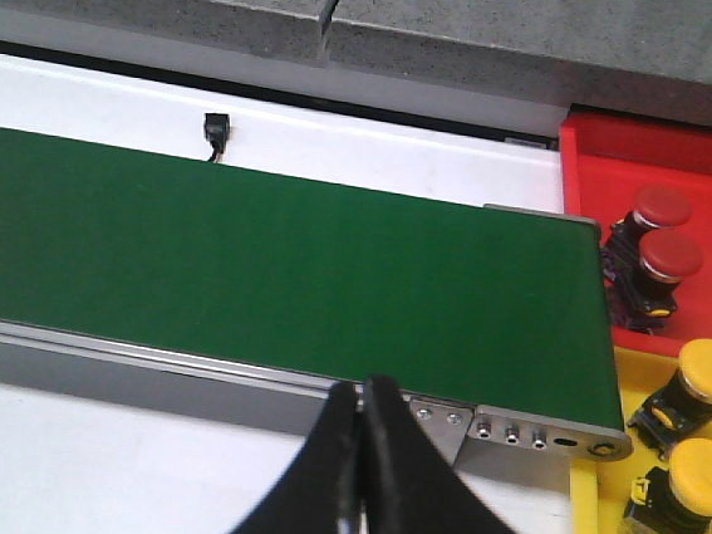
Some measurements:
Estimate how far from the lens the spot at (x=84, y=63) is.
610 millimeters
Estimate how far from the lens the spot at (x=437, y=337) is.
342 millimeters
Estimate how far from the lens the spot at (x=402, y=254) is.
380 millimeters
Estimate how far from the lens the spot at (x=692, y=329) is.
440 millimeters
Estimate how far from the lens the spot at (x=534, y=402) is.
319 millimeters
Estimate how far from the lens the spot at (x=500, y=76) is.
516 millimeters
